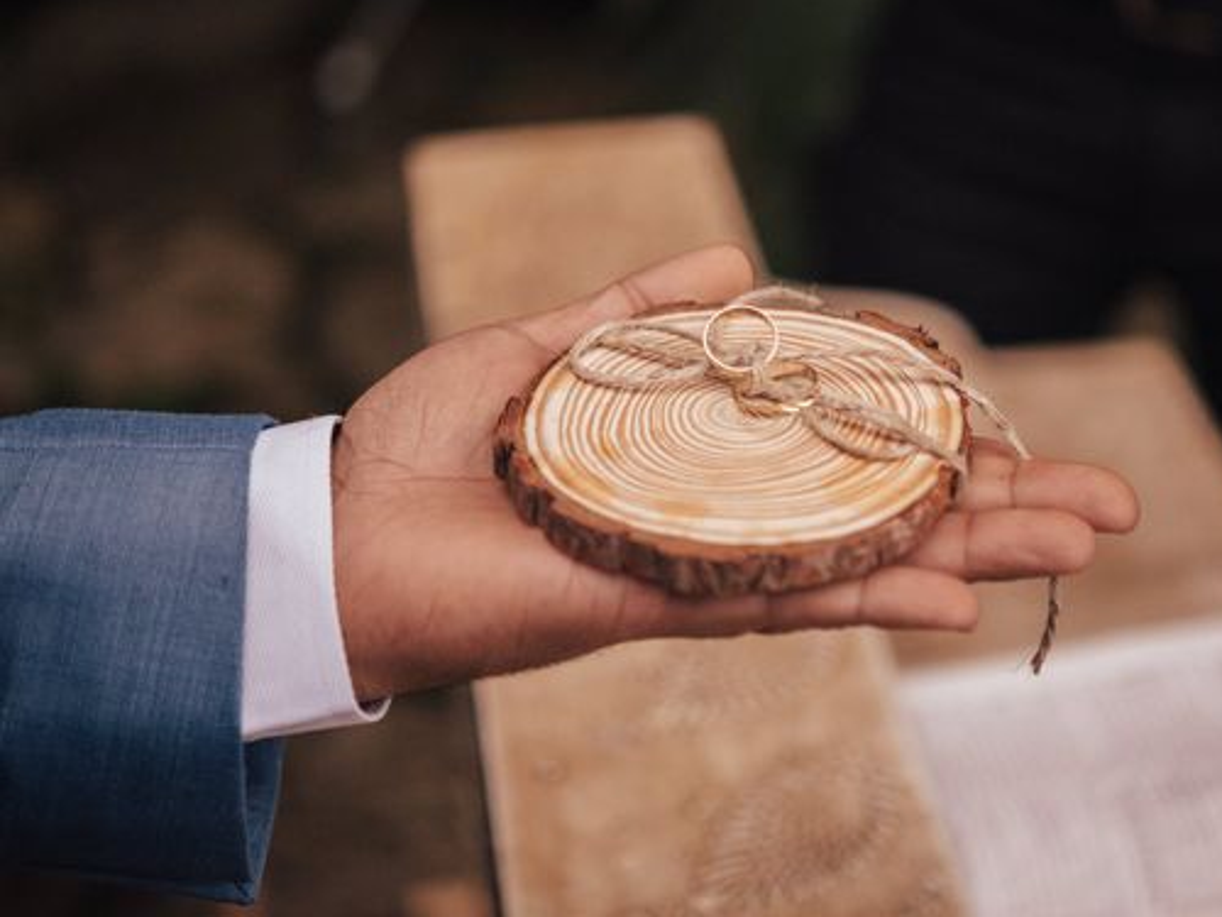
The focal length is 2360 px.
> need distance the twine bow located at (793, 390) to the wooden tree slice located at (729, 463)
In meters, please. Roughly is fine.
0.03 meters
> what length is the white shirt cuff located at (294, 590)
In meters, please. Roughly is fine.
0.08 meters
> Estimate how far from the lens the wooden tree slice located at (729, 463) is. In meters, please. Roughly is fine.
0.59 meters
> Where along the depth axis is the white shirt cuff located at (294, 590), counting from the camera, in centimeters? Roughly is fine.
58 centimeters
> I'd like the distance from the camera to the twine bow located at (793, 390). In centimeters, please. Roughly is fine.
61 centimeters
